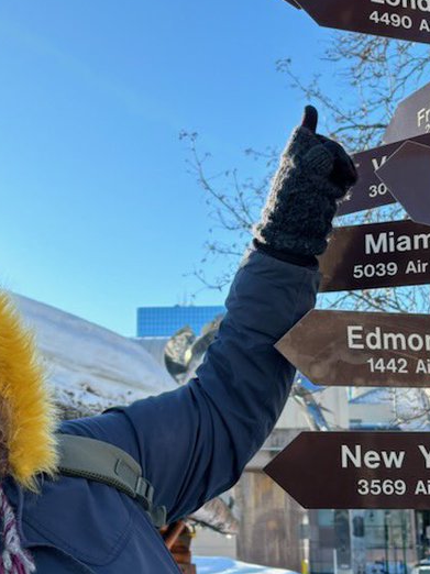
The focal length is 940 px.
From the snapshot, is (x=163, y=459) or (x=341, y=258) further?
(x=341, y=258)

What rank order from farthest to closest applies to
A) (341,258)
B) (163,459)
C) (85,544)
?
(341,258) → (163,459) → (85,544)

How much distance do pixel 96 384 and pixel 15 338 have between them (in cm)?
667

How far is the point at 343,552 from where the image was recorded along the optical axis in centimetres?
2282

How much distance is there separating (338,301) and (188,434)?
8.37 m

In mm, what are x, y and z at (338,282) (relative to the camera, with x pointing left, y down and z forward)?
(-347, -14, 2667)

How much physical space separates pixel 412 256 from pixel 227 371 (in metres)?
0.74

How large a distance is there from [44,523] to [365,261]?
1.32 meters

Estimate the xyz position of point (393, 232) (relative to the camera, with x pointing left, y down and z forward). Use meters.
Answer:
(-0.51, -0.16, 2.71)

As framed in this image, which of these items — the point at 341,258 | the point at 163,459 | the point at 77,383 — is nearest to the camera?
the point at 163,459

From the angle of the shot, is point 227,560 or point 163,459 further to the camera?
point 227,560

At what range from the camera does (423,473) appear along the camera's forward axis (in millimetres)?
2499

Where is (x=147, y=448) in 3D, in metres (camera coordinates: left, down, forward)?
(0.15, 0.35, 2.07)

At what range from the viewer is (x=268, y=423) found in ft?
7.63

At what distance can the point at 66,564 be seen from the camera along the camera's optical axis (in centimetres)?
170

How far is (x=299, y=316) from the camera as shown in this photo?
2.38m

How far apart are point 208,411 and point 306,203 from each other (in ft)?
1.84

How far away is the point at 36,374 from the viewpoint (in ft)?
6.56

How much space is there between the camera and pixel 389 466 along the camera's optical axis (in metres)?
2.50

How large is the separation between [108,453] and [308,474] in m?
0.71

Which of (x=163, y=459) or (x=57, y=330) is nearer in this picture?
(x=163, y=459)

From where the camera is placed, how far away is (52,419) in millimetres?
1921

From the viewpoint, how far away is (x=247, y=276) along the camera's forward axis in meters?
2.38
